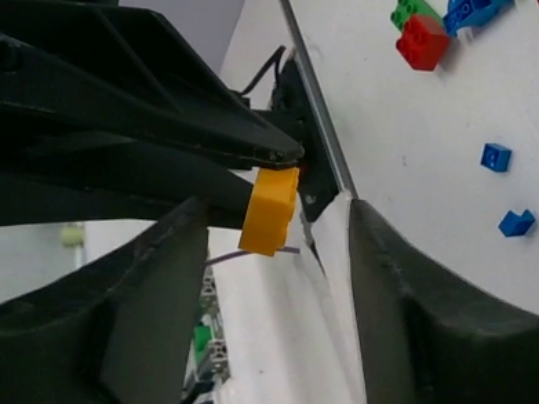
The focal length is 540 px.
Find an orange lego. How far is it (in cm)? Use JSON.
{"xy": [269, 208], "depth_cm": 13.4}
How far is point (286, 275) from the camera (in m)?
0.708
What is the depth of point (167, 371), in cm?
9.4
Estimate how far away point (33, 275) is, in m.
2.558
